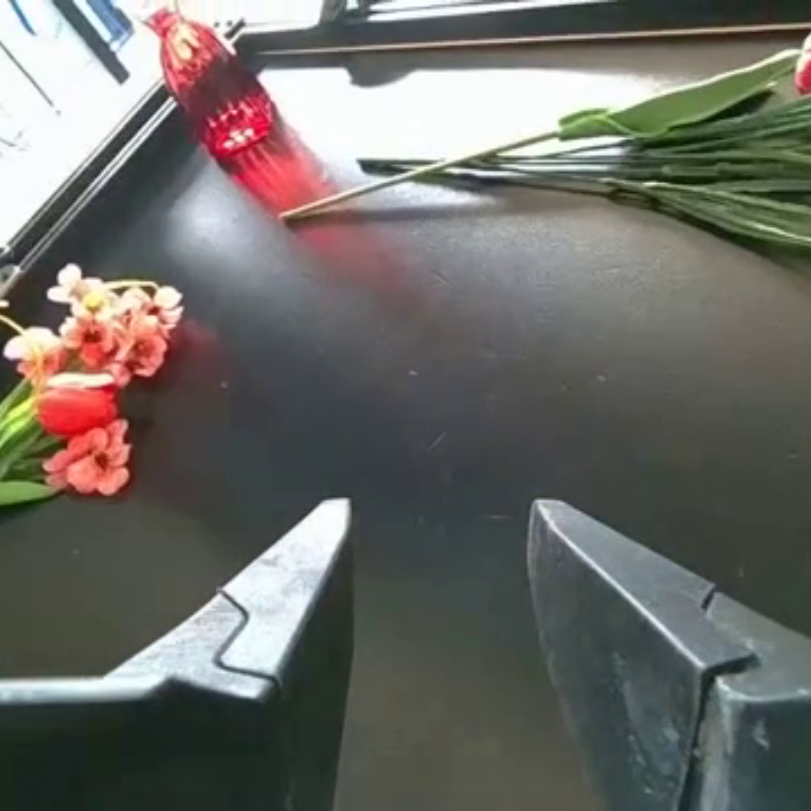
For a narrow frame that holds only half the photo, left or right, which half should go in so the green leaf seen at (x=701, y=100) is included?
=> right
Which of the stem seen at (x=316, y=206) or the red tulip seen at (x=70, y=408) leaves more empty space between itself and the top of the image?
=> the red tulip
Rejecting the object shown higher in the frame, which of the green leaf seen at (x=701, y=100) or the red tulip seen at (x=70, y=408) would be chosen?
=> the red tulip
From the camera's view, which side of the stem seen at (x=316, y=206) faces away from the red tulip seen at (x=70, y=408), right or left, so a sideways reach there won't hit the red tulip seen at (x=70, y=408)?
=> right
The red tulip seen at (x=70, y=408) would vanish from the frame earliest under a pan in which direction, right or left?
=> right
Does the stem seen at (x=316, y=206) sit sideways between the green leaf seen at (x=701, y=100) and the image's left edge?
=> yes
